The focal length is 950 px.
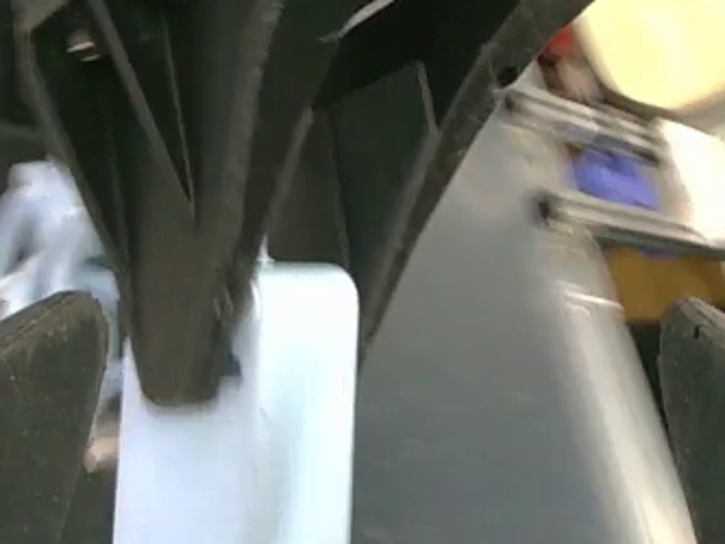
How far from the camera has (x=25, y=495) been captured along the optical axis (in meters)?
0.12

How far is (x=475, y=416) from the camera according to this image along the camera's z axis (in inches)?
27.39

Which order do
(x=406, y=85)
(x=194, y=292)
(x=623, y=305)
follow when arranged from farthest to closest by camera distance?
1. (x=623, y=305)
2. (x=406, y=85)
3. (x=194, y=292)

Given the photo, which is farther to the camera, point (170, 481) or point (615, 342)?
point (615, 342)

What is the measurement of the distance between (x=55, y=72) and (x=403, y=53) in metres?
0.07

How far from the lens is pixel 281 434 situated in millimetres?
183

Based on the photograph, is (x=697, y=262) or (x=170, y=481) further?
(x=697, y=262)

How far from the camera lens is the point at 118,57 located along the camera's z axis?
173mm

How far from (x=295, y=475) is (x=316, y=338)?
0.03 metres

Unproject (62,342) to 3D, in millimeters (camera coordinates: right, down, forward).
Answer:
(-42, 10, 134)

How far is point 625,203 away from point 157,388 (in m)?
0.85

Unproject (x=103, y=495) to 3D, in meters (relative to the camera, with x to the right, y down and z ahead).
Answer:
(-0.130, 0.112, 0.492)

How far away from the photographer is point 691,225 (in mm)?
1029

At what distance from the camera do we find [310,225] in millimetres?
208

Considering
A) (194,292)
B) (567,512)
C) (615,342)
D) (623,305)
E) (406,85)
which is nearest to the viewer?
(194,292)

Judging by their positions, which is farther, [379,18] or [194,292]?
[379,18]

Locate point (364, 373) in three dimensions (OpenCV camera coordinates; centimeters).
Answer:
(0.3, 6.7, 64.3)

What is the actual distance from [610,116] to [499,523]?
20.49 inches

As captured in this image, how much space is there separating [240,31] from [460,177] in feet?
2.16

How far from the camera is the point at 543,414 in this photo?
0.74 m

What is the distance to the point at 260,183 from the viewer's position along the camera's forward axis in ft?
0.54

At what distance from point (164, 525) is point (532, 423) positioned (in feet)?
1.89

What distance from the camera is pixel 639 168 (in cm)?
101.3
